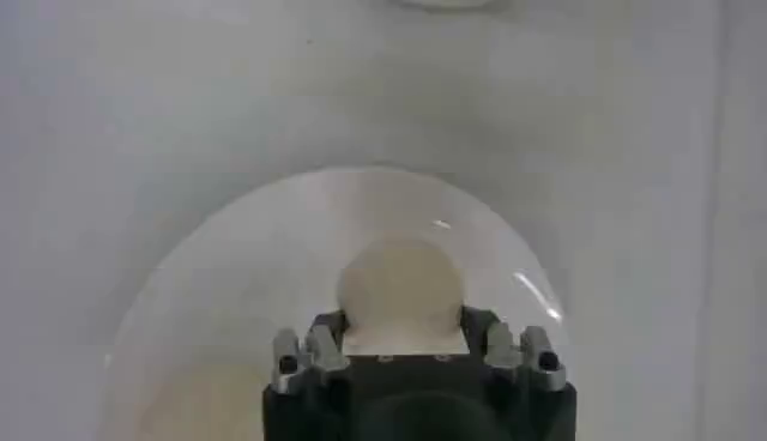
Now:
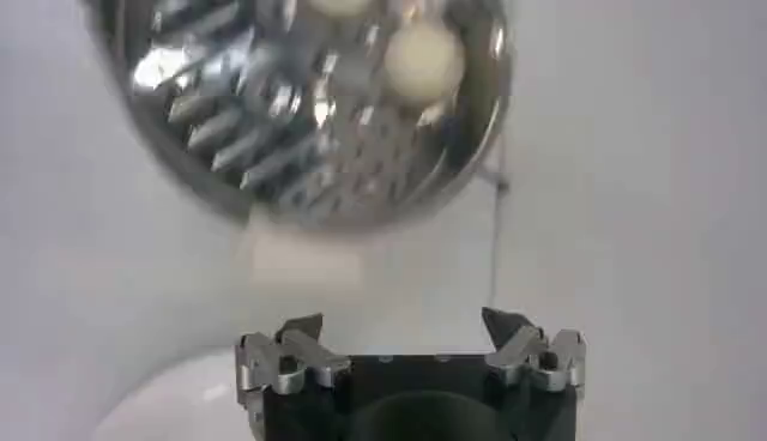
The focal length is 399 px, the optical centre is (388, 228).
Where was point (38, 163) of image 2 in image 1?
out of view
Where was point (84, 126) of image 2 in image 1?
out of view
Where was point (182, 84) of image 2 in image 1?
out of view
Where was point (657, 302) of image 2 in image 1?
out of view
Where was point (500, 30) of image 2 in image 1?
out of view
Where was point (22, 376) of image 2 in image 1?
[49, 195]
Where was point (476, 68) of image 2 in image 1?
out of view
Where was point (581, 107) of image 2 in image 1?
out of view
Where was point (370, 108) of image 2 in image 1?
out of view
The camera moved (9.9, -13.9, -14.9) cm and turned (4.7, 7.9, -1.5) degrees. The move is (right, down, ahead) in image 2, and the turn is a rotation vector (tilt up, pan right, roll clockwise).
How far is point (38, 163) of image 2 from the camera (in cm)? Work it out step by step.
Match in image 1: out of view, so can't triangulate
Depth by eye ≈ 37.6 cm
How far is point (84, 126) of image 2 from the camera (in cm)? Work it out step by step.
Match in image 1: out of view, so can't triangulate
Depth by eye ≈ 39.2 cm
